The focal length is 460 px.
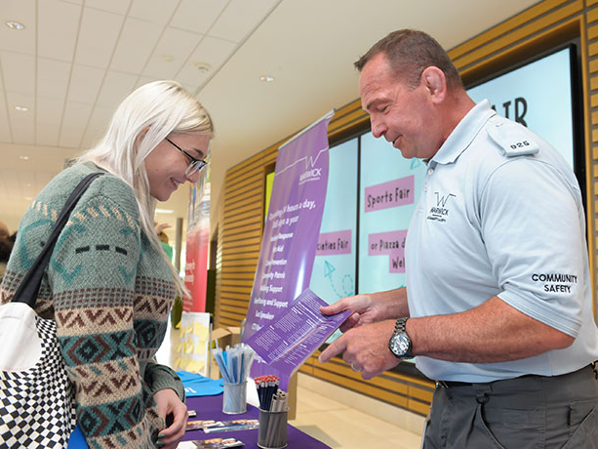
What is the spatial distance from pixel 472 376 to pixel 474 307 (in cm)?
18

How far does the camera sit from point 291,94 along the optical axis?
206 inches

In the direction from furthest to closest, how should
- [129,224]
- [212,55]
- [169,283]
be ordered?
[212,55], [169,283], [129,224]

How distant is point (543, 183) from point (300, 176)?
1.85 m

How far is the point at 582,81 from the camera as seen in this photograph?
3.00 m

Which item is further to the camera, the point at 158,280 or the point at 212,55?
the point at 212,55

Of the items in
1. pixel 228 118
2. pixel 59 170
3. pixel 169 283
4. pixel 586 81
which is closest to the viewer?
pixel 169 283

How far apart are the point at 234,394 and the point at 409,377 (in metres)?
2.90

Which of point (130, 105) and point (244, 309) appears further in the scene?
point (244, 309)

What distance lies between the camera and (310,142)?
8.89ft

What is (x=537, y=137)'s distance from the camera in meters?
1.11

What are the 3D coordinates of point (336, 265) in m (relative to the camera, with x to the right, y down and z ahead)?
(0.44, 0.49, 5.48)

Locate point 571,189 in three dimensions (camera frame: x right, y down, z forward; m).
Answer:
(0.63, -0.08, 1.06)

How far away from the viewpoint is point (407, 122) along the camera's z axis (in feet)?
4.50

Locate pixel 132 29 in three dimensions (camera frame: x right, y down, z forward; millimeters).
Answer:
(-1472, -1718, 4084)

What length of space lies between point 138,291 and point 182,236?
18298 mm

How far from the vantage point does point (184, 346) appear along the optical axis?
9.83 feet

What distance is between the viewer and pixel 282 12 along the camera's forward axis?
3.66 meters

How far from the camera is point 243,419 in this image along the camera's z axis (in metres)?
1.64

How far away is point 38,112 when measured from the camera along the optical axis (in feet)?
20.4

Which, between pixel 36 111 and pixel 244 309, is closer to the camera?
pixel 36 111

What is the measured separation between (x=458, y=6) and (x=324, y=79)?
1.67 meters

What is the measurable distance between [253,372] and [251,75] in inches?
132
